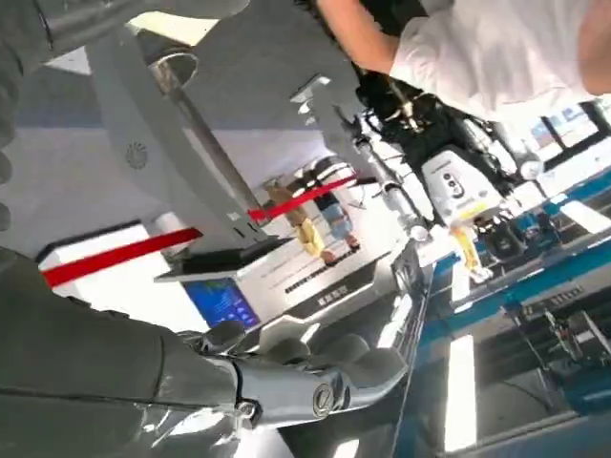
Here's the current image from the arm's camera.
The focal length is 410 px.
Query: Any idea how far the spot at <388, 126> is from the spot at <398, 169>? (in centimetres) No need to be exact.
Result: Approx. 26cm
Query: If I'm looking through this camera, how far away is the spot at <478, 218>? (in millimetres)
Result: Approx. 1956mm
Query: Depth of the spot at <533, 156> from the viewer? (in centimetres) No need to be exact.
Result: Approx. 185cm
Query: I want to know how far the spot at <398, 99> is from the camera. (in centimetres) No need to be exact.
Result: Approx. 207cm
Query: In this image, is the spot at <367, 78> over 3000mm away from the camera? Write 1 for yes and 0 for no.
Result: 0
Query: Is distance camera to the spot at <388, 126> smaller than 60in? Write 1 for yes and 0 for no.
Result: 0
